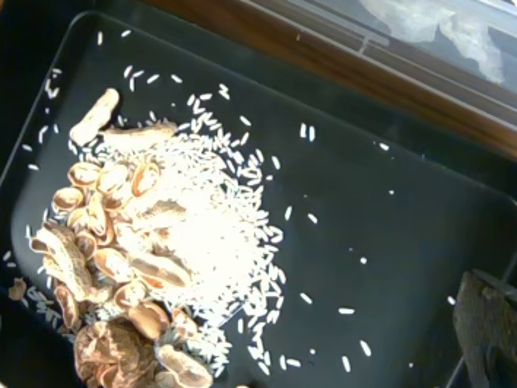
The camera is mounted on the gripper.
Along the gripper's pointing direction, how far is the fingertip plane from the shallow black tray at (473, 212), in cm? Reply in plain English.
Ignoring sideways offset, the shallow black tray at (473, 212) is ahead of the fingertips along the tool axis by 9.3cm.
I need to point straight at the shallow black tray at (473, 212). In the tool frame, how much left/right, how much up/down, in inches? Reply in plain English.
Aligning the claw with the shallow black tray at (473, 212) in the end effector's frame takes 4.0in right and 1.8in down.
